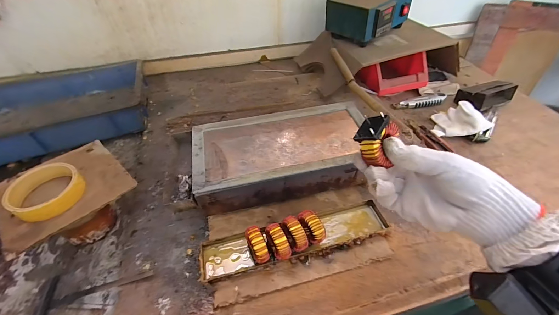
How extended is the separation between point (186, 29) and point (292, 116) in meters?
0.518

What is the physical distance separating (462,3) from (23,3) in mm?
1508

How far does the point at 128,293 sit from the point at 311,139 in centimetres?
37.5

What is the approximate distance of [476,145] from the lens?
61.0 cm

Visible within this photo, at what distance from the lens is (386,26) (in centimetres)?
68.5

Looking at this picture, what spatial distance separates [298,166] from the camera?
16.06 inches

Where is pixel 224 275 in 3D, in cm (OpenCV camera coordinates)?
(-8.1, 17.3, 36.2)

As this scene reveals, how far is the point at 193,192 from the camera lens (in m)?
0.377

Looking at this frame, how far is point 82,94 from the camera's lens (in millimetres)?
748

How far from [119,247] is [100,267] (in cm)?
3.8

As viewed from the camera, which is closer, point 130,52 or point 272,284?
point 272,284

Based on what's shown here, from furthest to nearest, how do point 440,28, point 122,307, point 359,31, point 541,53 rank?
1. point 541,53
2. point 440,28
3. point 359,31
4. point 122,307

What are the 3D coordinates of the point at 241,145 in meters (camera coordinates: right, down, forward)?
(-0.068, -0.021, 0.449)

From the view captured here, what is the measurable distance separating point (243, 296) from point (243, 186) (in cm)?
15.5

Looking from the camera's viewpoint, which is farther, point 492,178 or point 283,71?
point 283,71

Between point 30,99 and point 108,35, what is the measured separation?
0.289 meters

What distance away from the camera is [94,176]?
0.397 metres

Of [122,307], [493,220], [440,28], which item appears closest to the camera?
[493,220]

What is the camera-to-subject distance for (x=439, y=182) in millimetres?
236

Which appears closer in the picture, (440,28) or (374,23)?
(374,23)

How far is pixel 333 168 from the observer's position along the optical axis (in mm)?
413

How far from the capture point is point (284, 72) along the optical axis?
2.792ft

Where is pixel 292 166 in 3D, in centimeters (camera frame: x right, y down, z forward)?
(2.1, 1.4, 41.1)
